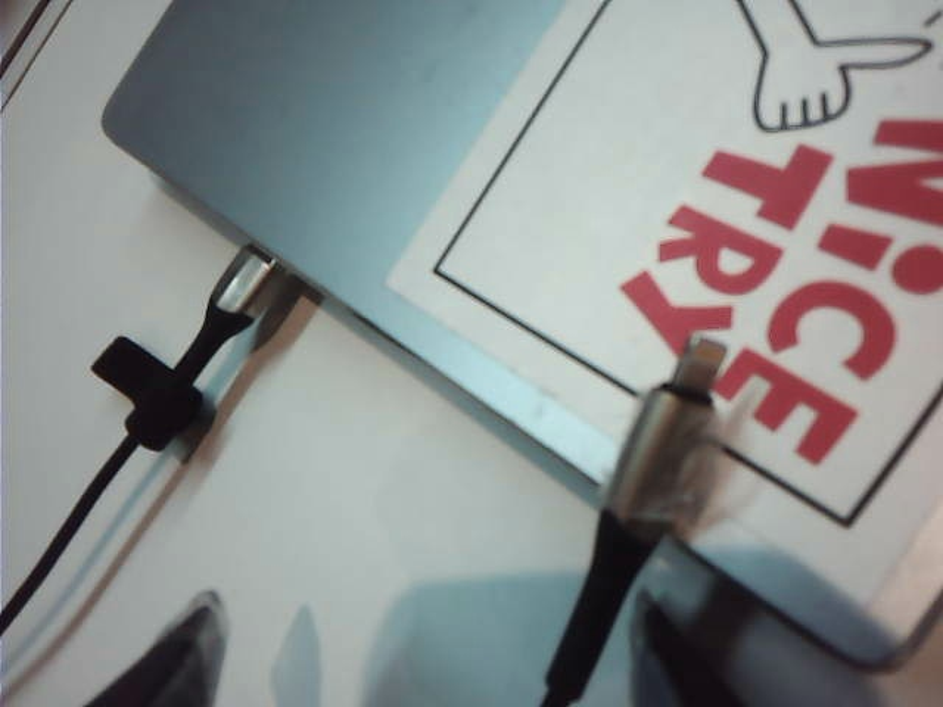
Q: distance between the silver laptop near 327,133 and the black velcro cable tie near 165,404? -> approx 2.9 inches
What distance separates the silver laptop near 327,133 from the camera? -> I'd estimate 5.8 inches.
